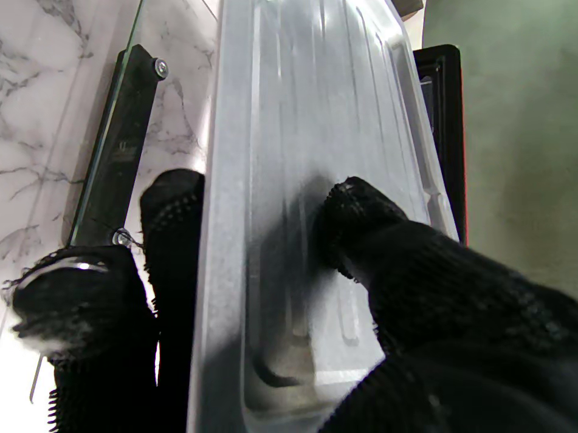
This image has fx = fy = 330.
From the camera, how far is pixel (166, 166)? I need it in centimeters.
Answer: 23.7
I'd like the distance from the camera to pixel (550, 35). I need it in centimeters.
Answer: 69.3
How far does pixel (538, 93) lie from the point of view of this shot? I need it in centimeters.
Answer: 66.5
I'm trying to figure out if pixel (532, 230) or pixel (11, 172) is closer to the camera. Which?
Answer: pixel (11, 172)
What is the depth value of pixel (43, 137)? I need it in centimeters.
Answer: 15.9
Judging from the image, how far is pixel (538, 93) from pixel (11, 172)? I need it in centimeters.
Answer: 83.6
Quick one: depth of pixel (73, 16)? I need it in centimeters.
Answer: 17.3
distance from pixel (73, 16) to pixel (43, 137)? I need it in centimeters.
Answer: 6.9
